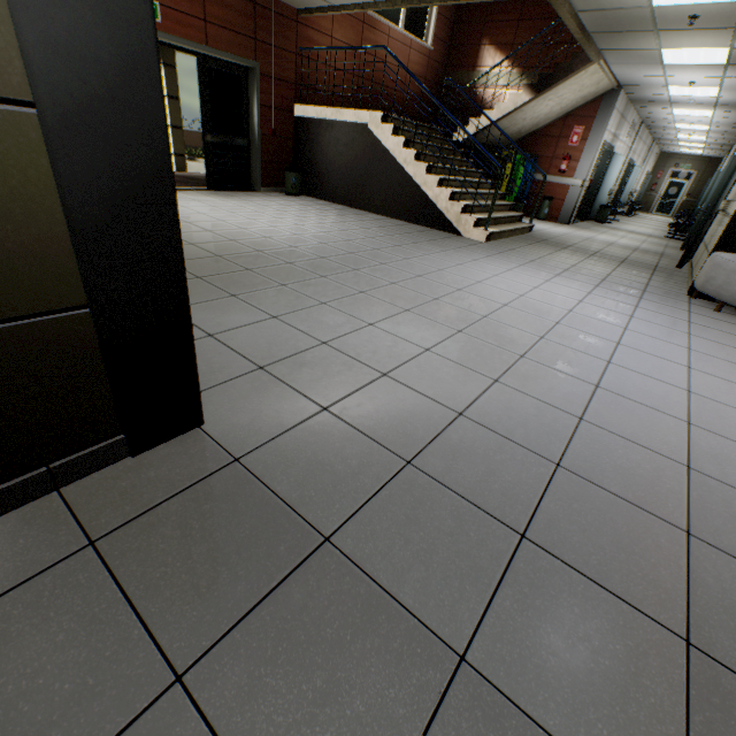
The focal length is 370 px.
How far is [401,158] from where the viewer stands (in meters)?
6.91

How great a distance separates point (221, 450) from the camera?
59.1 inches

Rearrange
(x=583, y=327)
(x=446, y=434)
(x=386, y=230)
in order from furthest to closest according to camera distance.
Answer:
(x=386, y=230) > (x=583, y=327) > (x=446, y=434)

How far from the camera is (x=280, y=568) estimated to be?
3.67 feet

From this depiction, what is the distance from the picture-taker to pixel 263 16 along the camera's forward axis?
6.84 m

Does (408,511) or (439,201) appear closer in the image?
(408,511)

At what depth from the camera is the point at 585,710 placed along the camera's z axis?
36.2 inches

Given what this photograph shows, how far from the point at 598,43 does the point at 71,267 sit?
30.4ft

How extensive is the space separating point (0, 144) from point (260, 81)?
8.32 metres

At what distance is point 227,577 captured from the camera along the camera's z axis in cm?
108

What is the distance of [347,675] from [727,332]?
4.84m

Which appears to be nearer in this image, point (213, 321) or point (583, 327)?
point (213, 321)

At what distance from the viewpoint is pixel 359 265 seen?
4.15 metres

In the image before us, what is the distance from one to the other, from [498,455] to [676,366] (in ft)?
7.18

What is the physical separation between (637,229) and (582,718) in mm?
15653

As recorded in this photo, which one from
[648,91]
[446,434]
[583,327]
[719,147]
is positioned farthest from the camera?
[719,147]

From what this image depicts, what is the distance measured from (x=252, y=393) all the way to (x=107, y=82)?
4.13 feet

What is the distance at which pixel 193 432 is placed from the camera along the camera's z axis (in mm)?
1562

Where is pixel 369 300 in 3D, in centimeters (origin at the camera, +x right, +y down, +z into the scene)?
(2, -59, 321)

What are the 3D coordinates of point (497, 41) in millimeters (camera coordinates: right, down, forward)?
(3631, -9150, 10328)

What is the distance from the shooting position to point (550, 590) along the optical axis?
1.17 m

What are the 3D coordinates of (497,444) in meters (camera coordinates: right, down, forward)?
(0.62, 0.37, 1.76)

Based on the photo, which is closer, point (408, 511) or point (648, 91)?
point (408, 511)
